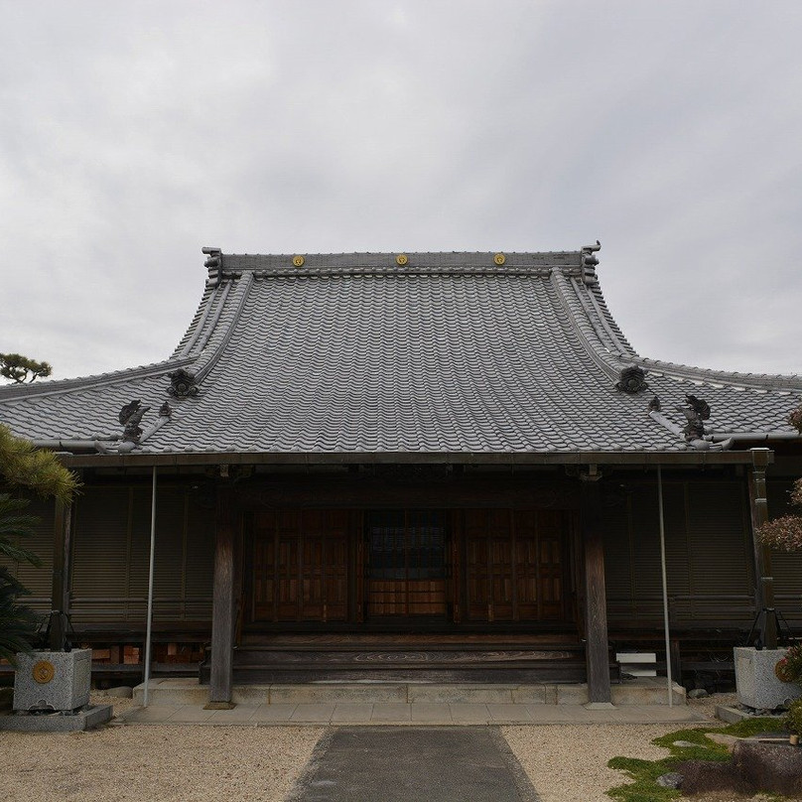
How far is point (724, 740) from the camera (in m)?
7.93
